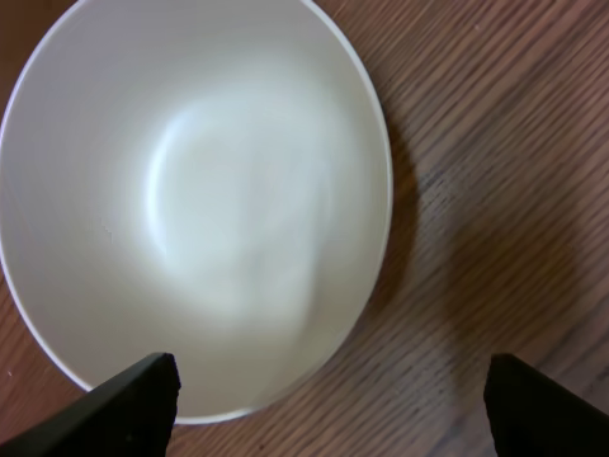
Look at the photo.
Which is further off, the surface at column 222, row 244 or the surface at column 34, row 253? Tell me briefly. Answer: Looks like the surface at column 222, row 244.
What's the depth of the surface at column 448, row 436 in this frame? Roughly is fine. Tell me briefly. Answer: Somewhere near 18 centimetres.
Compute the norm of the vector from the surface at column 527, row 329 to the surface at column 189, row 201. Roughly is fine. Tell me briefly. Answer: That's roughly 17 centimetres.
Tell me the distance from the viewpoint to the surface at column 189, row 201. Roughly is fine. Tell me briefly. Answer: The depth is 22 centimetres.
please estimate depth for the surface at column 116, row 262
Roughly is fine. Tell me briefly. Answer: Looks like 21 centimetres.
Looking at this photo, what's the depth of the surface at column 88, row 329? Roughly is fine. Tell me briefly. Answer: It's 18 centimetres away.
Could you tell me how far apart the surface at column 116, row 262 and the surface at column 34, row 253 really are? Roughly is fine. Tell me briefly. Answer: Close to 3 centimetres.
